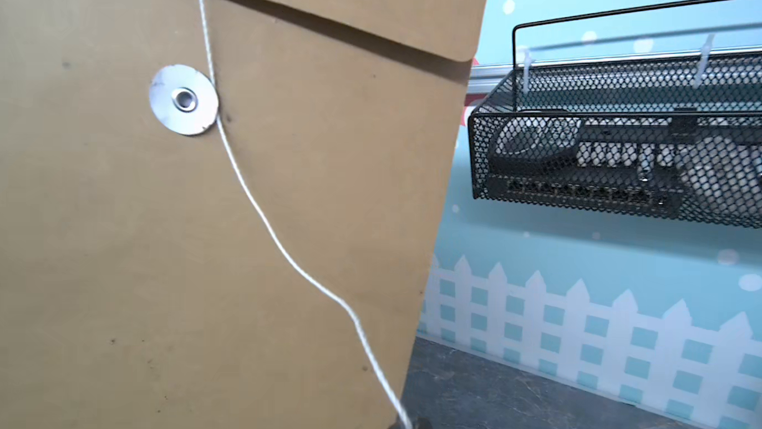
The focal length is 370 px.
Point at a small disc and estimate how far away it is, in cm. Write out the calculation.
Pixel: (185, 104)
Opposite edges: (166, 126), (201, 73)
Apparent span = sqrt((201 - 166)^2 + (126 - 73)^2) = 64 px
Real span: about 2.4 cm
Depth = focal length * real span / apparent span = 370 * 2.4 / 64 = 13.9 cm
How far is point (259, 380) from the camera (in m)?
0.183
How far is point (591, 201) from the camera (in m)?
0.330
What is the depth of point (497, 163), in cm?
36.0
